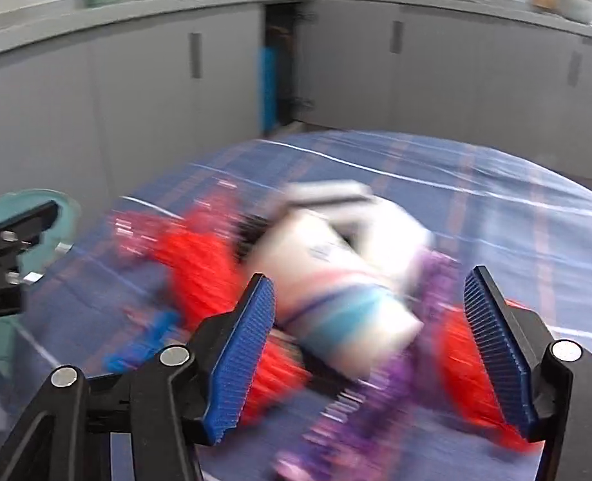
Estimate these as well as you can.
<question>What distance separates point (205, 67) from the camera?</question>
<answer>Roughly 48.3 inches from the viewpoint.</answer>
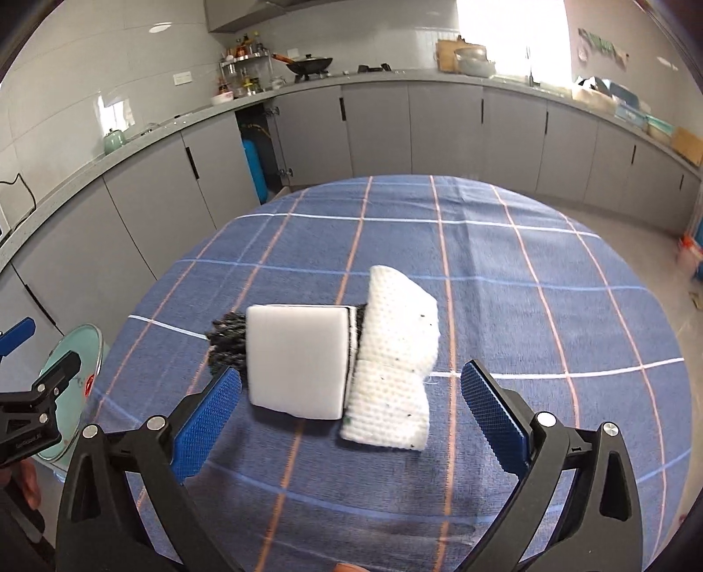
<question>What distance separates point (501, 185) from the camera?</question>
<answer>Roughly 57.7 inches from the viewpoint.</answer>
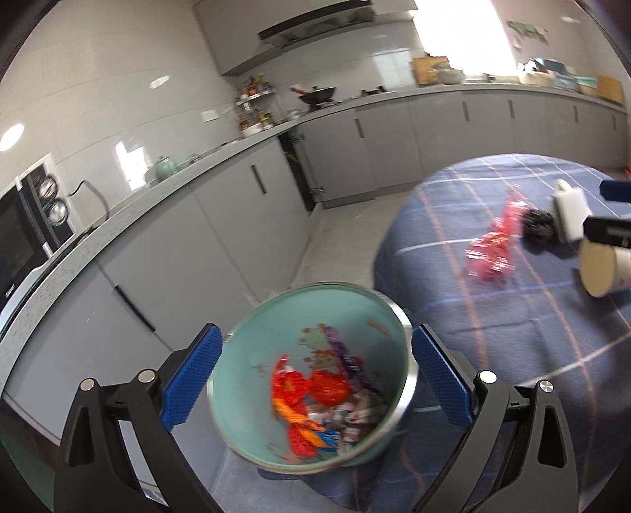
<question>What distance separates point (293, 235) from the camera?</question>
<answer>Roughly 53.3 inches from the viewpoint.</answer>
